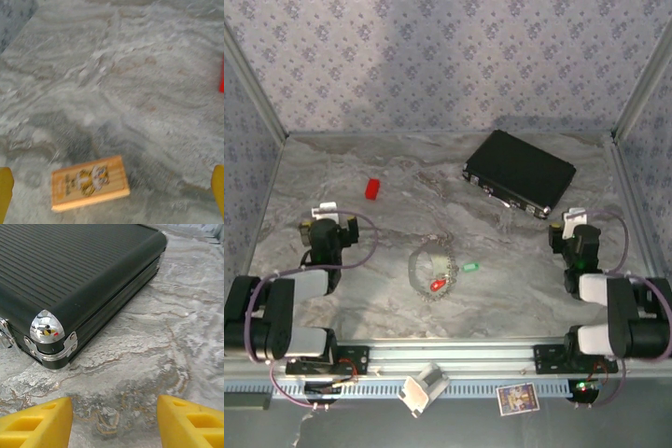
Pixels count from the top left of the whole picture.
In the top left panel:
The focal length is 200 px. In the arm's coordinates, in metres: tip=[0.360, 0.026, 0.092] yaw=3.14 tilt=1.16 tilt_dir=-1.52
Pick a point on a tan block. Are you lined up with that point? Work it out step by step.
Tan block: pixel (89, 183)
Spot straight below the gripper: (124, 213)
Offset right in the image ≈ -0.025 m
Offset up in the image ≈ 0.019 m
Image right, in the arm's axes = (cos(yaw), sin(yaw)) = (cos(3.14), sin(3.14)) = (-1.000, 0.002)
Image up, in the arm's axes = (-sin(yaw), cos(yaw)) = (-0.002, -1.000)
Move = offset right × image right + offset up × image up = -0.025 × (-1.000, 0.002) + 0.019 × (-0.002, -1.000) = (0.025, -0.019) m
Goal = tip + move = (0.360, 0.026) + (0.025, -0.019) = (0.385, 0.007) m
Length of the move = √(0.025² + (-0.019)²) = 0.031 m
Lined up (within 0.02 m)? 0.031 ≥ 0.02, so no
